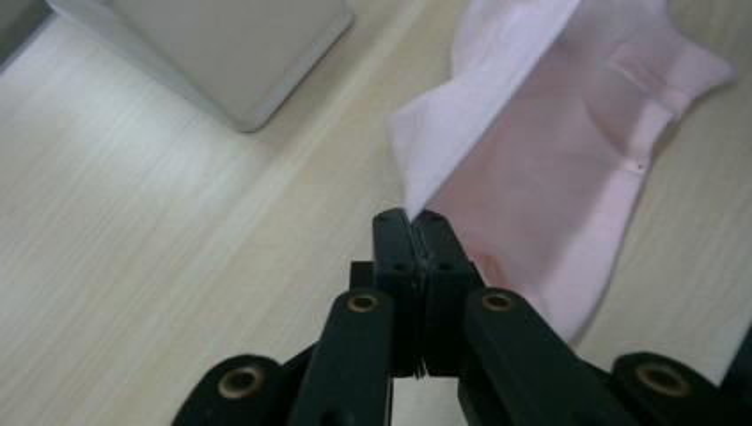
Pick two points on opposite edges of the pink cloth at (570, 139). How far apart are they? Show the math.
Physical span ~ 10.7 cm
Opposite edges: (452, 60), (639, 186)
Span in pixels = sqrt((639 - 452)**2 + (186 - 60)**2) = 225 px
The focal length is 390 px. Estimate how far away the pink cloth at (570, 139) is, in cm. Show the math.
Depth = focal length * physical span / span in pixels = 390 * 10.7 / 225 = 18.5 cm
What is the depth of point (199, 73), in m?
0.192
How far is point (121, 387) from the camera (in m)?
0.193
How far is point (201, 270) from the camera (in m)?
0.206
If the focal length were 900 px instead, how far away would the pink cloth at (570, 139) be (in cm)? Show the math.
Depth = focal length * physical span / span in pixels = 900 * 10.7 / 225 = 42.8 cm
